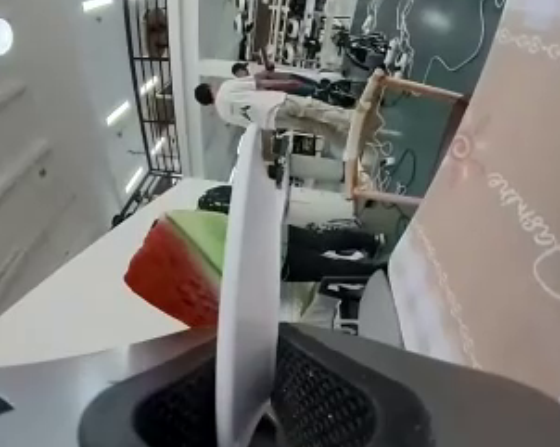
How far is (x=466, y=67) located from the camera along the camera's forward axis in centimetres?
115.5

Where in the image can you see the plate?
(247, 275)

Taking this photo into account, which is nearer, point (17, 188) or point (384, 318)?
point (384, 318)

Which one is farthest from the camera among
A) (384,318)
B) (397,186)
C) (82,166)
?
(82,166)

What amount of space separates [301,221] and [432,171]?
4.795ft

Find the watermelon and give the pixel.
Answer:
(178, 268)

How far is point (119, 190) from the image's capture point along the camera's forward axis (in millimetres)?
6961

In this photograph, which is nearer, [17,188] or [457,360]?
[457,360]

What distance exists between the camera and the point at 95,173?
19.954 feet

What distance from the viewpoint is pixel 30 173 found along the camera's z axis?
4578mm

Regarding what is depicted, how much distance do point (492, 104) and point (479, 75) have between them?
1169 mm

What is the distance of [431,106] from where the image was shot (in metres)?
1.52

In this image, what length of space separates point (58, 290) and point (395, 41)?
3.86 m

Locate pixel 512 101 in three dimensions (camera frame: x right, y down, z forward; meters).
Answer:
(0.264, -0.129, 0.247)

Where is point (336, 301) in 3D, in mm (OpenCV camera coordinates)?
(263, 365, 1297)

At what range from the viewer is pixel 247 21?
3.60 meters

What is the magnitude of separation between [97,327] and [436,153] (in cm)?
290.6

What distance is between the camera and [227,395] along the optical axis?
8.0 centimetres

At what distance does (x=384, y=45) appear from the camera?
214.1 centimetres
